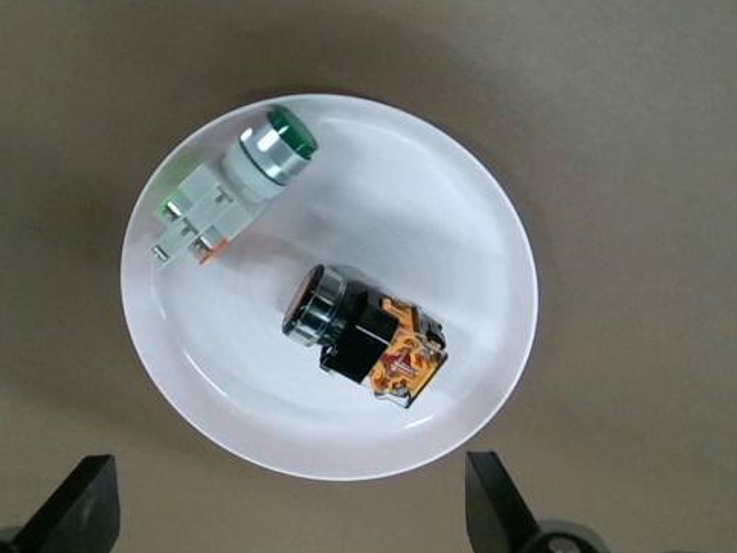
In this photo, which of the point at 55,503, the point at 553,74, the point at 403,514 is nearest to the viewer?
the point at 55,503

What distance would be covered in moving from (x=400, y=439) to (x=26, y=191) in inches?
8.52

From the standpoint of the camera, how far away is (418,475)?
311 millimetres

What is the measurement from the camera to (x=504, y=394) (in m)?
0.273

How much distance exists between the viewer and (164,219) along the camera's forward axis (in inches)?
9.23

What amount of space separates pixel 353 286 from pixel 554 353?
3.86 inches

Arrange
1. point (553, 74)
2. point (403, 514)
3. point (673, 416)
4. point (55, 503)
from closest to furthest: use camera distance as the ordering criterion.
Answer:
point (55, 503) < point (553, 74) < point (673, 416) < point (403, 514)

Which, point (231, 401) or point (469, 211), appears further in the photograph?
point (231, 401)

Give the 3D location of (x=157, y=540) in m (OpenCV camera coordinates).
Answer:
(-0.123, 0.154, 0.342)

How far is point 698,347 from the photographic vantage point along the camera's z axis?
273 millimetres

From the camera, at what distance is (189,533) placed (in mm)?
339

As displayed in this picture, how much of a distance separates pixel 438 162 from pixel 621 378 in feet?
0.439

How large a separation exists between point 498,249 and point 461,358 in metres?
0.056

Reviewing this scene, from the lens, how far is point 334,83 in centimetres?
24.1

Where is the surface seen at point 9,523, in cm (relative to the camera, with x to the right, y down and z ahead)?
(-21.7, 14.9, 34.8)

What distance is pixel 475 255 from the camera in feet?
0.857

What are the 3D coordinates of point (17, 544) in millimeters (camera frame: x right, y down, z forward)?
(-67, 52, 111)

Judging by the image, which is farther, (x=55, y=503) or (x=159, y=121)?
(x=159, y=121)

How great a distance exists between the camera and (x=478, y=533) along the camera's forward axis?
0.140 m

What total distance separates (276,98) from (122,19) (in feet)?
0.259

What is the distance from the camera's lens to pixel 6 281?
0.943ft

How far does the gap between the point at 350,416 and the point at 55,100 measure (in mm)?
204
